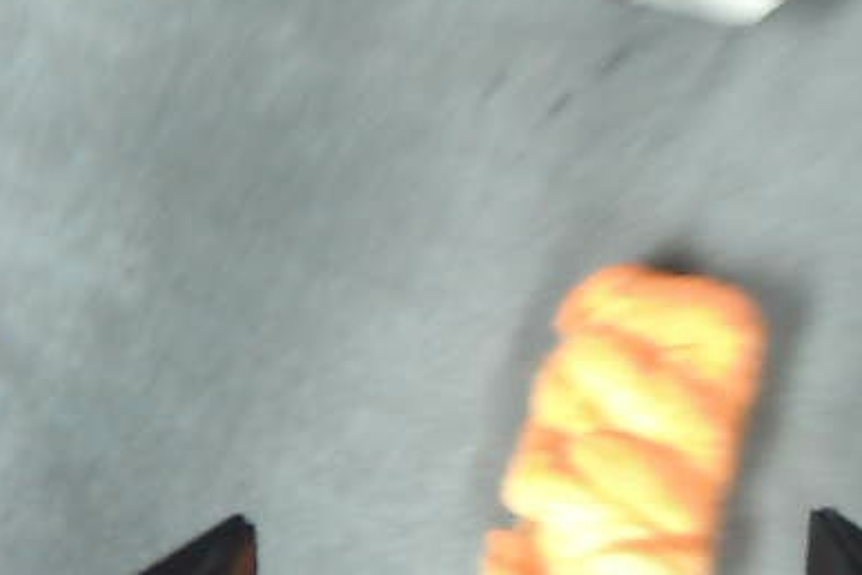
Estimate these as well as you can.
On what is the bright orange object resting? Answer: The bright orange object is resting on a grey surface.
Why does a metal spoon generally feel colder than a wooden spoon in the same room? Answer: Metal conducts heat away from the hand more quickly than wood does.
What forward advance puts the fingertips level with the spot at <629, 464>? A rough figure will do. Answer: About 5 inches.
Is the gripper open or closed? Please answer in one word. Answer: Open
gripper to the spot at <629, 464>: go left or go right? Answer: Right.
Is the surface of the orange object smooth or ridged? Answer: The surface of the orange object is ridged, with several diagonal folds or bulges.
